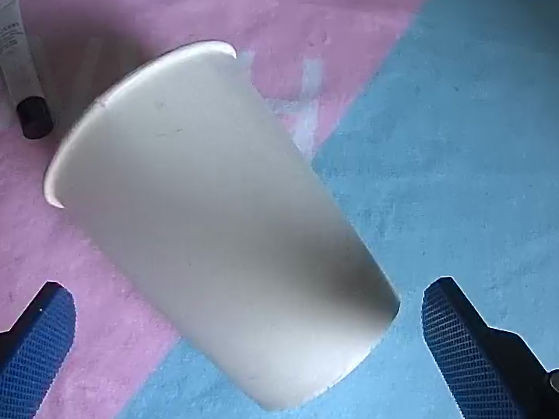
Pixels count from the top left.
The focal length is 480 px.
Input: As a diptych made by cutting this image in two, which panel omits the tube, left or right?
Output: Right
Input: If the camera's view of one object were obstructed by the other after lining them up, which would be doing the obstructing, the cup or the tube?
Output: The cup
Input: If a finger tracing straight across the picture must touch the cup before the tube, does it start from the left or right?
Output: Right
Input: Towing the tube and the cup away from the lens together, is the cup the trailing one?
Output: Yes
